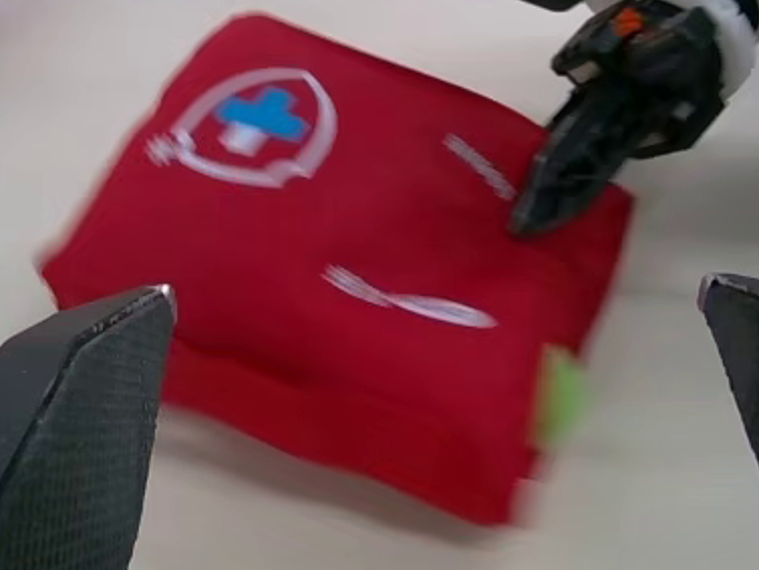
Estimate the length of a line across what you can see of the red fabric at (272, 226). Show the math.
Physical size ≈ 15.9 cm
Edge pixels: (117, 161), (549, 344)
Size in pixels = √((549 - 117)² + (344 - 161)²) = 469 px
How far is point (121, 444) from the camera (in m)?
0.082
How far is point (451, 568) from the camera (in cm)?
22.6
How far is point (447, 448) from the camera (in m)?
0.223
